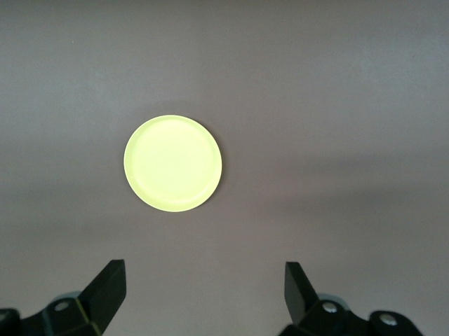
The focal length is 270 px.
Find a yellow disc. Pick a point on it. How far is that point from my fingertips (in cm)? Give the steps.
Where the fingertips would meet: pixel (208, 267), depth ≈ 16.4 cm
Yellow disc: pixel (172, 160), depth ≈ 52.8 cm
Forward = object depth - fingertip depth = 52.8 - 16.4 = 36.4 cm
Right of the fingertips ≈ -9.4 cm
Down from the fingertips ≈ -7.6 cm
Distance = sqrt(forward^2 + right^2 + down^2) = sqrt(36.4^2 + (-9.4)^2 + (-7.6)^2) = 38.4 cm
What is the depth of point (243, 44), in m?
0.496
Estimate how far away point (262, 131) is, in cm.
51.8
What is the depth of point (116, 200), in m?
0.552
